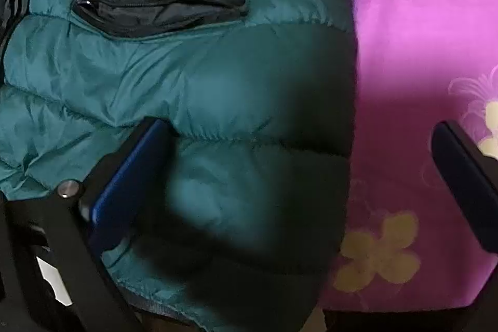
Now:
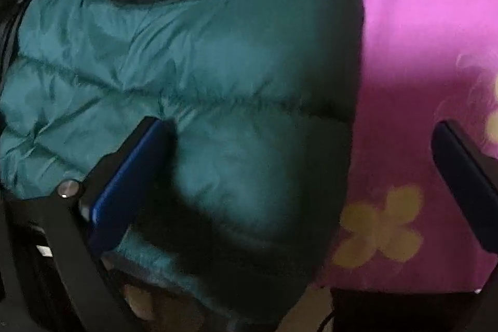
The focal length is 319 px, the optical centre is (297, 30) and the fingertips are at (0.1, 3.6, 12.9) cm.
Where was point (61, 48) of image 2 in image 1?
[49, 78]
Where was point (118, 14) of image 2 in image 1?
[107, 46]
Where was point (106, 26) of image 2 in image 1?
[95, 58]
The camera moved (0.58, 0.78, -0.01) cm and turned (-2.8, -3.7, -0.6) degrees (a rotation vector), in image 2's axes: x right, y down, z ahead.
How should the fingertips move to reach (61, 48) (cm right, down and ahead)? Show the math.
Match in image 1: (49, 78)
Lens distortion: too large to triangulate
Estimated depth ≈ 14.0 cm
Right of the camera ≈ -13.0 cm
Down from the camera ≈ 1.0 cm
Offset = (right, down, depth) - fingertips = (-13.0, 1.0, 14.0) - (0.1, 3.6, 12.9) = (-13.1, -2.6, 1.1) cm
If I closed now, would that point be between the fingertips? no
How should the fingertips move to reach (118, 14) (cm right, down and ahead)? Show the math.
Match in image 1: (107, 46)
Lens distortion: too large to triangulate
Estimated depth ≈ 13.9 cm
Right of the camera ≈ -8.8 cm
Down from the camera ≈ -0.8 cm
Offset = (right, down, depth) - fingertips = (-8.8, -0.8, 13.9) - (0.1, 3.6, 12.9) = (-8.9, -4.4, 1.0) cm
If I closed now, would that point be between the fingertips? no
